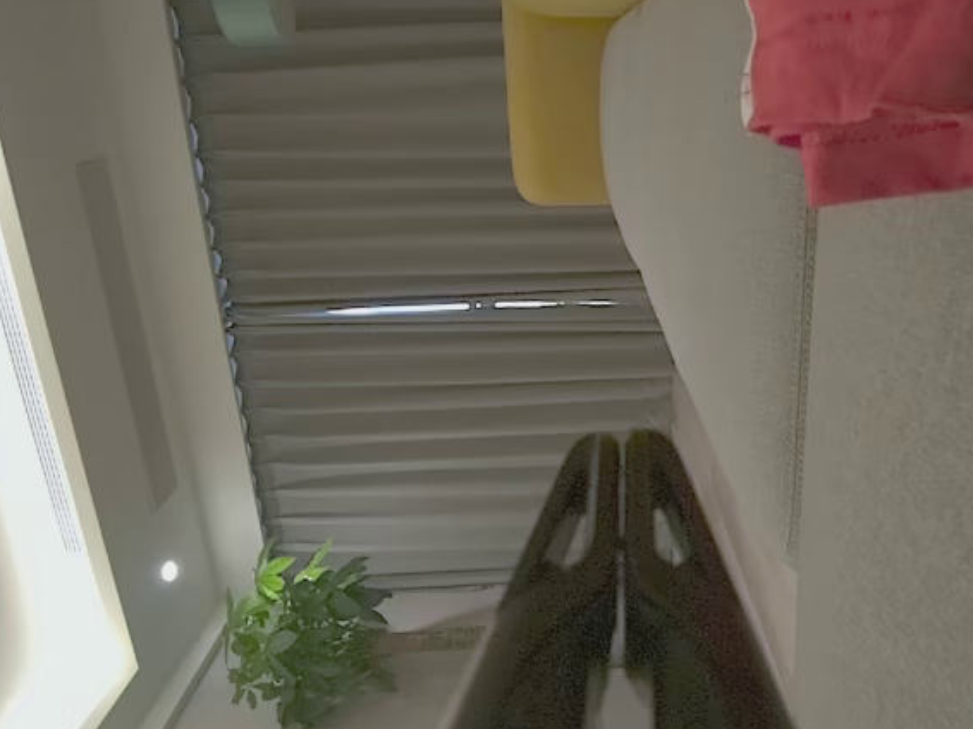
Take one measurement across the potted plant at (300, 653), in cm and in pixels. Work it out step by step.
True span ≈ 57.7 cm
Opposite edges: (226, 659), (377, 647)
Span in the image = √((377 − 226)² + (659 − 647)²) = 151 px
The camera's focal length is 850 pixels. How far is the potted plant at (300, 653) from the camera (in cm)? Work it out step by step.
Distance = focal length × true span / span in the image = 850 × 57.7 / 151 = 324.8 cm
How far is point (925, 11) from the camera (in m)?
0.128
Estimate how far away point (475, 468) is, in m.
4.048
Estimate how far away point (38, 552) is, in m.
2.797
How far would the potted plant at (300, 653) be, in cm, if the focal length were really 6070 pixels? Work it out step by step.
Distance = focal length × true span / span in the image = 6070 × 57.7 / 151 = 2319.5 cm
